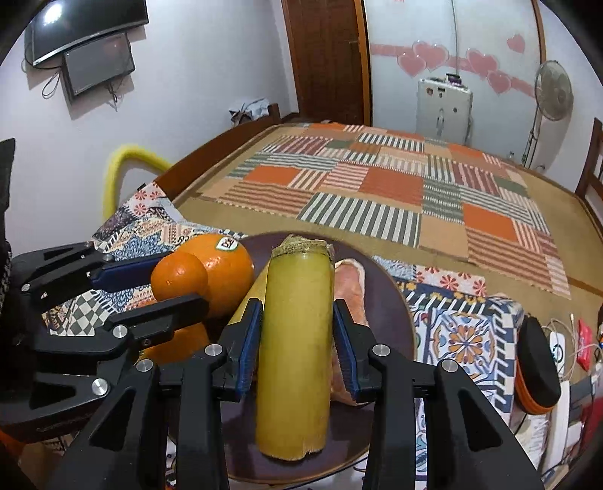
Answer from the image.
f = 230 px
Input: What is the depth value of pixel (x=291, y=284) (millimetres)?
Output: 107 millimetres
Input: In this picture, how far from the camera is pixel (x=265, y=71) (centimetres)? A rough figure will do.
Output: 183 centimetres
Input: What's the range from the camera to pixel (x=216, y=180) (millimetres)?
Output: 787 millimetres
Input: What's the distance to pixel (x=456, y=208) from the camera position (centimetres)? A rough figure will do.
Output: 51 centimetres
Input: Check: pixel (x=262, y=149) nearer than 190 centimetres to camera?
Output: yes
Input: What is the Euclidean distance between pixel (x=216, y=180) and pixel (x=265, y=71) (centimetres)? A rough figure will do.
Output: 186 centimetres
